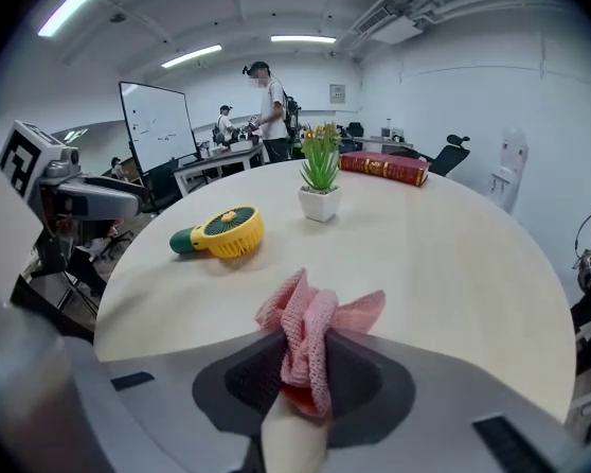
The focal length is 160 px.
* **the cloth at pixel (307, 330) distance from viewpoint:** 87 millimeters.
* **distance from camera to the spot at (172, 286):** 167 millimeters.
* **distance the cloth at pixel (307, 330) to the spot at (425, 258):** 167 millimeters.
